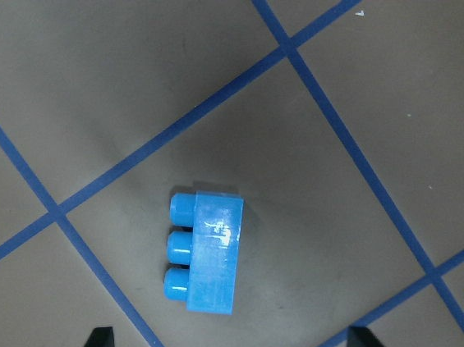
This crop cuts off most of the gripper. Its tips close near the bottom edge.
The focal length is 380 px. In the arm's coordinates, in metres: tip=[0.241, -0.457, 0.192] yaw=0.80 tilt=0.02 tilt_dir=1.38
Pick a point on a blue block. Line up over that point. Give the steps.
Blue block: pixel (207, 249)
Going straight down, the gripper lands at: (217, 252)
Gap right in the picture ≈ -0.008 m
Gap up in the picture ≈ 0.003 m
Picture right, in the arm's axes = (cos(yaw), sin(yaw)) = (cos(0.80), sin(0.80)) = (0.697, 0.717)
Picture up, in the arm's axes = (-sin(yaw), cos(yaw)) = (-0.717, 0.697)
Move = gap right × picture right + gap up × picture up = -0.008 × (0.697, 0.717) + 0.003 × (-0.717, 0.697) = (-0.008, -0.004) m
Goal = tip + move = (0.241, -0.457) + (-0.008, -0.004) = (0.233, -0.461) m
Length of the move = √((-0.008)² + (-0.004)²) = 0.009 m
Lined up already (within 0.02 m)? 0.009 < 0.02, so yes
